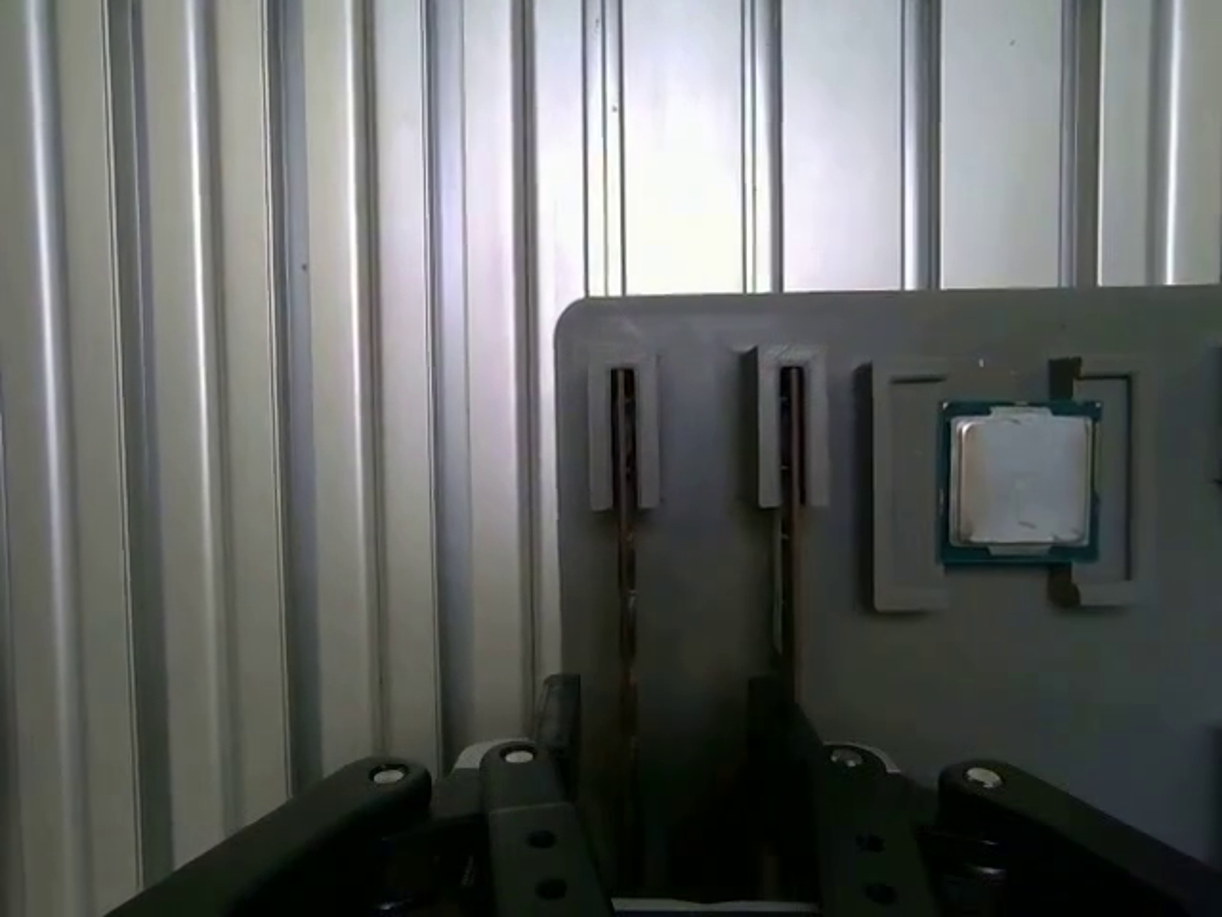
> Planning a pinch grasp on the square silver processor: how wide is it, in millimeters? A rough figure will do. Digits only.
32
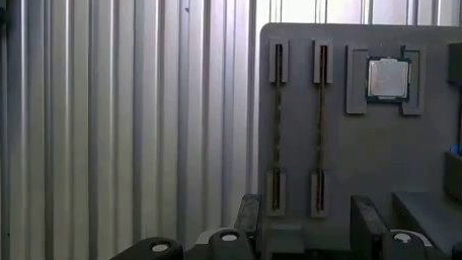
> Planning a pinch grasp on the processor chip: how wide is it, in millimeters? A rough figure will do. Digits only.
33
